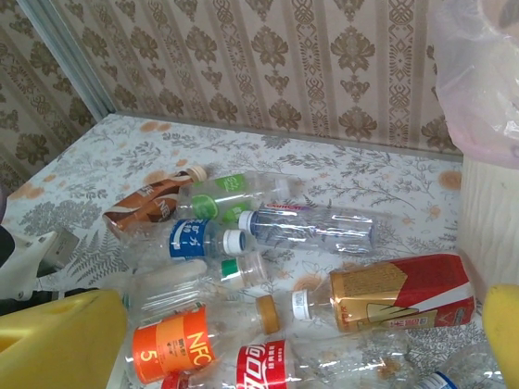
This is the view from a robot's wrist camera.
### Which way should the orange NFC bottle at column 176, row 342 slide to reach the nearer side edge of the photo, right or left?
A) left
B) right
A

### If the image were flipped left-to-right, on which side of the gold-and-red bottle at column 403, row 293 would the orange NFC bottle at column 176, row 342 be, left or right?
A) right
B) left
A

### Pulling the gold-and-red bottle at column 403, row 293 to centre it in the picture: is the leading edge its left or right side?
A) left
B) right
A

